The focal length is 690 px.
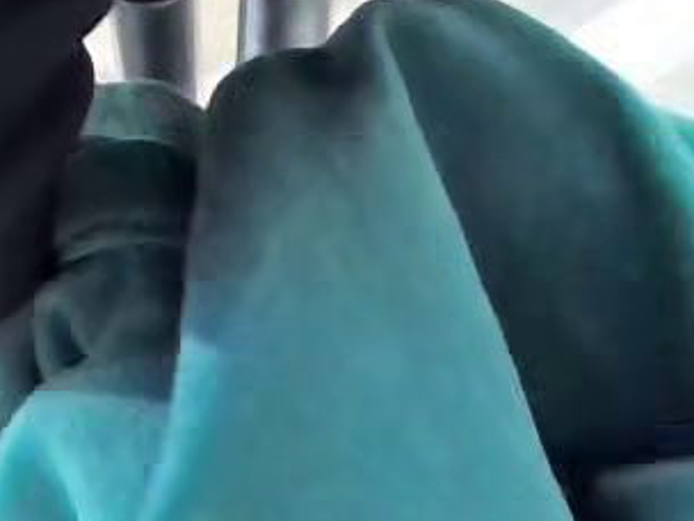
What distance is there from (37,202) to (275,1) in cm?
6.1

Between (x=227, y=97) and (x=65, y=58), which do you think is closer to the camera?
(x=65, y=58)

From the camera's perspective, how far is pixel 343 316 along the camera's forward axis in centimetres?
6.7

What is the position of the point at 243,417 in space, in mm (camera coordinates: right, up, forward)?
(-9, -14, 62)

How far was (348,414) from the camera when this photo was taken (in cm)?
6.4

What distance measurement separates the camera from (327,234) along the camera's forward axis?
6.8cm

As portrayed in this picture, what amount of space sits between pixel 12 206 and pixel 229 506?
0.03 m

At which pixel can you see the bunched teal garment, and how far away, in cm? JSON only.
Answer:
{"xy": [398, 426], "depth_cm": 6.5}

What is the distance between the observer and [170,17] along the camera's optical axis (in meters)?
0.11

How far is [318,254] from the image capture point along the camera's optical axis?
0.220 feet

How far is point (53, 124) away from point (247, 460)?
34 mm

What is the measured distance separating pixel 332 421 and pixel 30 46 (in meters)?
0.04

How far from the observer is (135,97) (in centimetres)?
7.8

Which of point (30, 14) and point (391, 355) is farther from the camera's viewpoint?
point (391, 355)

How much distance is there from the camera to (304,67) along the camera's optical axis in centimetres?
7.7

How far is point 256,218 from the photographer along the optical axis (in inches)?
2.67

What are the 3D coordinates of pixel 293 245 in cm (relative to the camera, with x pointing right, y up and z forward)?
(-0.5, 0.1, 6.7)

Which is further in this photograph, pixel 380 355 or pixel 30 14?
pixel 380 355
